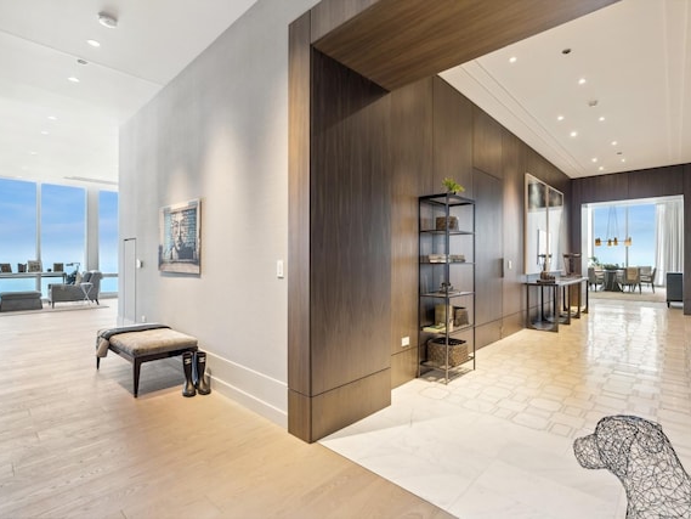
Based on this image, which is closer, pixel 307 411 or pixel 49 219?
pixel 307 411

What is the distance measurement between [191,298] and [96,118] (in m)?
4.09

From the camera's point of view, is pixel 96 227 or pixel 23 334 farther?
pixel 96 227

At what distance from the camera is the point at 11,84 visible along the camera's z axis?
16.7 ft

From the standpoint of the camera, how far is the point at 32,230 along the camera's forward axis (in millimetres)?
11380

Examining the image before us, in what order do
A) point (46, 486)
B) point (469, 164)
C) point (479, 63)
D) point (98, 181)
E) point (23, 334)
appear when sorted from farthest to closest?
point (98, 181)
point (23, 334)
point (469, 164)
point (479, 63)
point (46, 486)

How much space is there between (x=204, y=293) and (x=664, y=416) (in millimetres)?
4316

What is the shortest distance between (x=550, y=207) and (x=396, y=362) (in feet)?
19.9

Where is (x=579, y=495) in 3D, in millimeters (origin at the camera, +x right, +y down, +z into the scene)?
(1268, 1271, 1952)

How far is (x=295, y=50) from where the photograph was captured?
2.76 meters

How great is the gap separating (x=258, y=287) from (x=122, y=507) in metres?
1.66

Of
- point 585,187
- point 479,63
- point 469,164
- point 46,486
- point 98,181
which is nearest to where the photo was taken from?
point 46,486

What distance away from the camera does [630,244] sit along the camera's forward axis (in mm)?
13965

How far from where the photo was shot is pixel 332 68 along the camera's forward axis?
2.77m

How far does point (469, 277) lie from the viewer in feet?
16.1

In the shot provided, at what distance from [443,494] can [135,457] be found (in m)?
1.93

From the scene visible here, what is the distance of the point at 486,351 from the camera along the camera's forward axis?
16.3 feet

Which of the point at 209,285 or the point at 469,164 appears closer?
the point at 209,285

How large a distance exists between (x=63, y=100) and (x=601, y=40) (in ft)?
22.6

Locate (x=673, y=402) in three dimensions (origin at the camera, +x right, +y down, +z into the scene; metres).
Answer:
(2.94, 1.28, 3.20)

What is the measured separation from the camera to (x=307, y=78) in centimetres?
266

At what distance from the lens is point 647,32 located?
3.48 metres

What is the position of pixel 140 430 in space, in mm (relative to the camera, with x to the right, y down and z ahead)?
(-1513, 1268, 2829)
